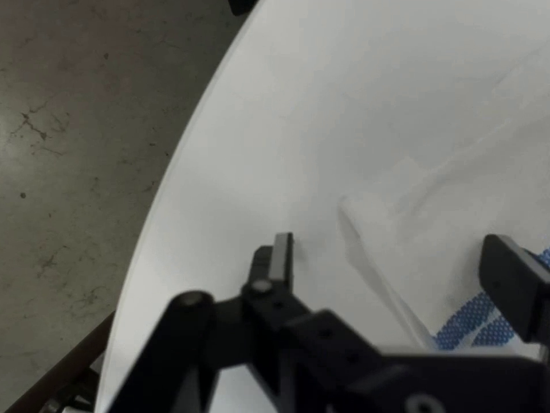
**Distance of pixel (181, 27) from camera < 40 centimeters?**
no

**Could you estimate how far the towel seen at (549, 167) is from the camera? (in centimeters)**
15.4 centimeters

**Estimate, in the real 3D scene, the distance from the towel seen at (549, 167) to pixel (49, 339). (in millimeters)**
1217 millimeters

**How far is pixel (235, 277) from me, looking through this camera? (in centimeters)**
18.1 centimeters

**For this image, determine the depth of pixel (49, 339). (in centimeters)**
110.8 centimeters

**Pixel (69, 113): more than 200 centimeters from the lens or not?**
no

